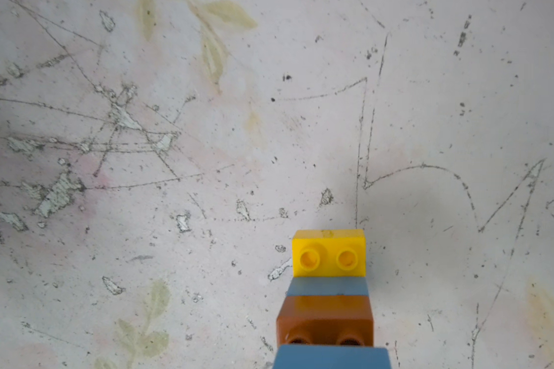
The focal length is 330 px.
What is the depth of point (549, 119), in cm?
18.3
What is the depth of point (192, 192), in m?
0.199
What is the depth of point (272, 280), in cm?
20.6
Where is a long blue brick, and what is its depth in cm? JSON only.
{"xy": [305, 285], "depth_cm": 13.1}
